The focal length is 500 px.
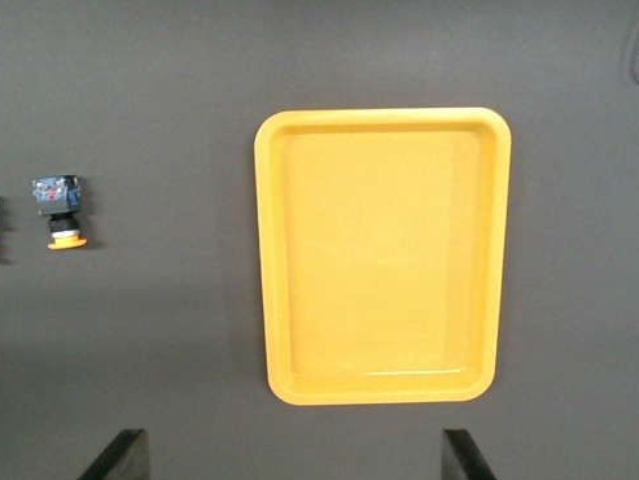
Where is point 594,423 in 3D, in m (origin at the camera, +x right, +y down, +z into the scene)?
(0.350, 0.233, 0.620)

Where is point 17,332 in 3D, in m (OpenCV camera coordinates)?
(-0.368, 0.113, 0.599)

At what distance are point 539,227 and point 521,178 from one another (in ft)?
0.201

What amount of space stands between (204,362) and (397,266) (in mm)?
261

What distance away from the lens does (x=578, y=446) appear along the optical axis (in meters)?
0.627

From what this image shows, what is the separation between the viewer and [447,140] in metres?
0.550

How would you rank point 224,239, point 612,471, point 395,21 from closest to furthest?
point 395,21, point 224,239, point 612,471

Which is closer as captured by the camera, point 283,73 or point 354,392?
point 283,73

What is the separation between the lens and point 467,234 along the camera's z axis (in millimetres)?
570

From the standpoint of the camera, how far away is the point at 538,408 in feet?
2.021

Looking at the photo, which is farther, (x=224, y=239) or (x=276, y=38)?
(x=224, y=239)

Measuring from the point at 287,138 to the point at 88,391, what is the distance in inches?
15.64

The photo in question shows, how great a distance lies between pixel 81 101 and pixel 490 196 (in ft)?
1.487

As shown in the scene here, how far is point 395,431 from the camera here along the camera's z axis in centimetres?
62.3

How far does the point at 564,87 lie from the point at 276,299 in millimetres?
385

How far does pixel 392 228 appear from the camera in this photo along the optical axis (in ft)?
1.868

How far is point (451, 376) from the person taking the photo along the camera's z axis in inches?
23.68

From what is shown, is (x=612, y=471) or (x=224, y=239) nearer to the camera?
(x=224, y=239)

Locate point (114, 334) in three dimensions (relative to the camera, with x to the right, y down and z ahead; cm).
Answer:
(-24.8, 11.4, 59.9)

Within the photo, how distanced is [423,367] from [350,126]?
0.981ft

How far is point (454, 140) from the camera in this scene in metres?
0.550

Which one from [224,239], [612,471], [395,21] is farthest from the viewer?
[612,471]

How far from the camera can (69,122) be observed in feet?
1.809
